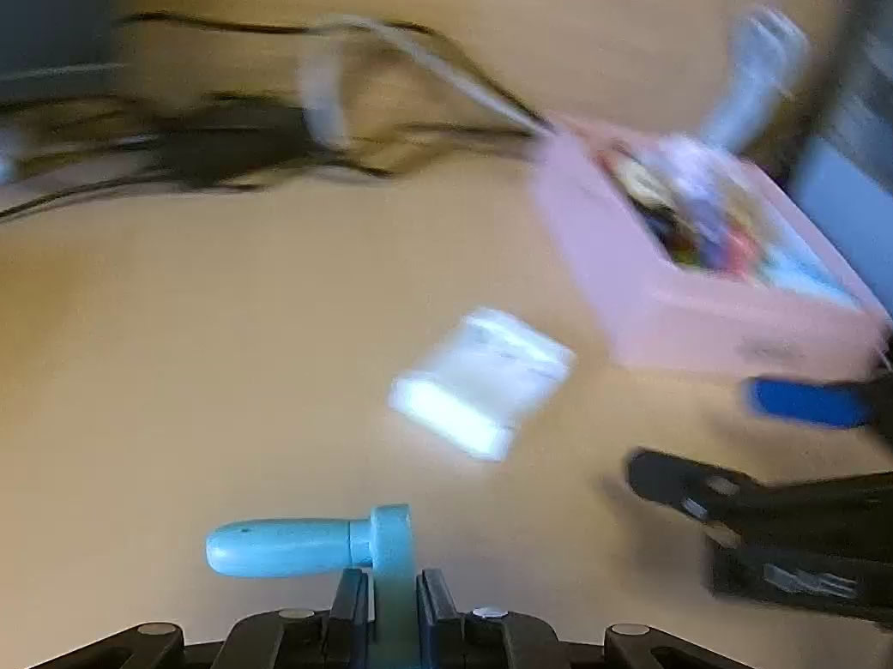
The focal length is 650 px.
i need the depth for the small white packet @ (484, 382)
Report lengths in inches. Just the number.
11.2
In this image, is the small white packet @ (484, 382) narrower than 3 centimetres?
no
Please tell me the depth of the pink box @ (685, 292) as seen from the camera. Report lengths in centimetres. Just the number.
30.1
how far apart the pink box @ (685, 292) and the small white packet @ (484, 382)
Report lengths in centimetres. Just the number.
12.2
